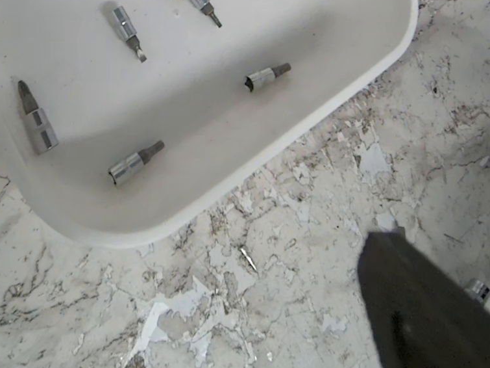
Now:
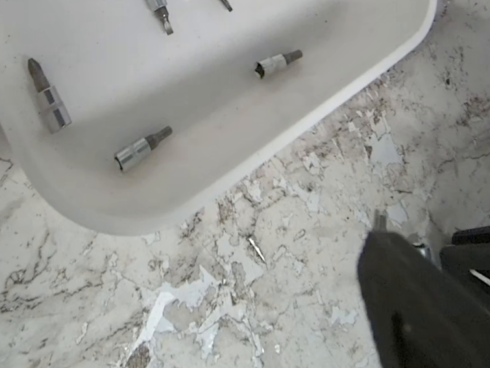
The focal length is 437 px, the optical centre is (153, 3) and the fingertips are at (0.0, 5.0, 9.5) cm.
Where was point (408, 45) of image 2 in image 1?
[392, 56]
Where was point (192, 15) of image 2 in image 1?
[182, 31]
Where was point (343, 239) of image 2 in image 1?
[333, 247]
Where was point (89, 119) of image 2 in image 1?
[82, 136]
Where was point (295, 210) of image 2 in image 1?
[286, 220]
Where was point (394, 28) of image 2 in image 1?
[378, 40]
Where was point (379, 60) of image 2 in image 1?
[364, 71]
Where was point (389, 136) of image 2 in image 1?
[377, 145]
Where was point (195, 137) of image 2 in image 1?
[186, 150]
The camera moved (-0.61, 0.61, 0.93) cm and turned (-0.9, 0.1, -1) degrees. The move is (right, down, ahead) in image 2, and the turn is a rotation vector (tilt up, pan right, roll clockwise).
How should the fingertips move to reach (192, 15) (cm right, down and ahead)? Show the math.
Match in image 1: (182, 31)
Lens distortion: small, but non-square pixels can throw off triangulation
Depth by eye ≈ 26.7 cm
Right of the camera = (x - centre x) × depth / focal length = (192 - 153) × 26.7 / 437 = 2.4 cm
Down from the camera = (y - centre y) × depth / focal length = (15 - 3) × 26.7 / 437 = 0.7 cm
From the fingertips = (right, down, depth) - fingertips = (2.4, 0.7, 26.7) - (0.0, 5.0, 9.5) = (2.4, -4.3, 17.2) cm
Would the fingertips close on that exact spot? no
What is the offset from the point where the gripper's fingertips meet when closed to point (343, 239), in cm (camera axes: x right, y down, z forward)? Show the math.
Match in image 1: (333, 247)
Lens distortion: small
Without the rotation = (333, 247) rotated by (0.9, -0.1, 1) degrees = (326, 241)
Disparity in x = 326 - 343 = -17 px
Pixels from centre = 326 - 153 = 173 px
Depth = (focal length × move right - pixels from centre × move ahead) / disparity = (437 × (-0.61) - 173 × 0.93) / (-17) = (-266.57 - 160.89) / (-17) = -427.46 / (-17) = 25.1 cm
Right of the camera ≈ 10.9 cm
Down from the camera ≈ 12.6 cm
From the fingertips = (right, down, depth) - fingertips = (10.9, 12.6, 25.1) - (0.0, 5.0, 9.5) = (10.9, 7.6, 15.6) cm
Would the fingertips close on that exact spot? no
